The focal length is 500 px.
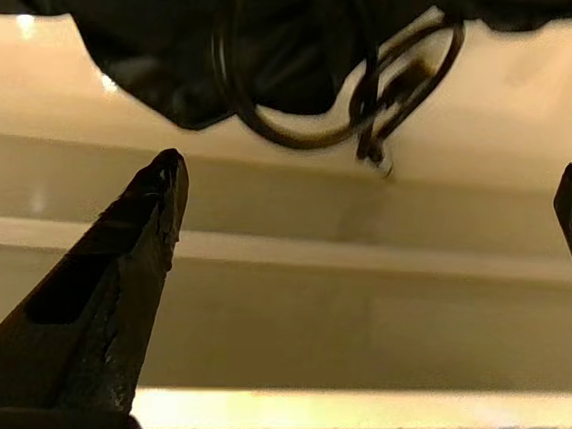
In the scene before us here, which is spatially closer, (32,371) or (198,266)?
(32,371)

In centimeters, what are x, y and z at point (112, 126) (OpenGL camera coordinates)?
(-7.2, 3.7, -21.6)

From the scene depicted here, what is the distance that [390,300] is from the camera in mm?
184

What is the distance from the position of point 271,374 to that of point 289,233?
0.064 m

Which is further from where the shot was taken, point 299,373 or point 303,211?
point 303,211

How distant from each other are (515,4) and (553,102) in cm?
8.7

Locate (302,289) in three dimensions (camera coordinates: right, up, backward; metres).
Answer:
(0.006, -0.027, -0.182)

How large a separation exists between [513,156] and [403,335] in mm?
127

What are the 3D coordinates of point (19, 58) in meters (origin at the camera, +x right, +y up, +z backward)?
(-0.101, 0.059, -0.197)

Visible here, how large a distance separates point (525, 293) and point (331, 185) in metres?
0.096

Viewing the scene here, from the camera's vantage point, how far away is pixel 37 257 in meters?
0.178

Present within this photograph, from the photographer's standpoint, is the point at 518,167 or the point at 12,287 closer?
the point at 12,287

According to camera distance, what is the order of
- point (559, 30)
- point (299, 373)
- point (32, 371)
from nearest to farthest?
point (32, 371) → point (299, 373) → point (559, 30)

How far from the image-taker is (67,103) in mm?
208

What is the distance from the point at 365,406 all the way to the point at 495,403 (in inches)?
1.69

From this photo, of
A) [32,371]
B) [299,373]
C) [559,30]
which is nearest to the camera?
[32,371]

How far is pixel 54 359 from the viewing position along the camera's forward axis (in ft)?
0.235

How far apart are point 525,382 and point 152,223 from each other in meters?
0.130

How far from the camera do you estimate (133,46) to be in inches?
5.85

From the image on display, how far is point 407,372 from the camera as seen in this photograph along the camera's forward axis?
0.155m

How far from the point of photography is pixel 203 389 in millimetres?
142

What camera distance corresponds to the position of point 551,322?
0.607 ft

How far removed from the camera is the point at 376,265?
19.9 cm
